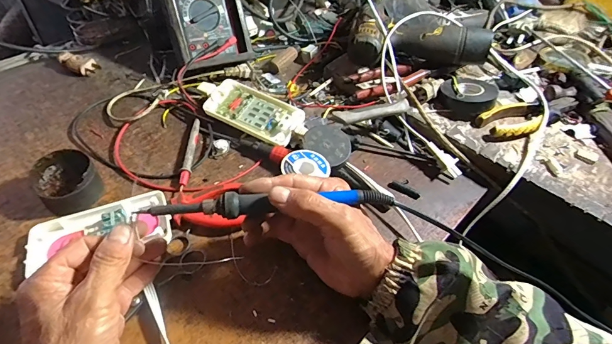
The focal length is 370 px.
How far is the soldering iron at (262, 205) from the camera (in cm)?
31.3
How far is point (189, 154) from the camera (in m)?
0.439
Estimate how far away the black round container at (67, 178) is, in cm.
38.6
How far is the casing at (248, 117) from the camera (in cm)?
48.2
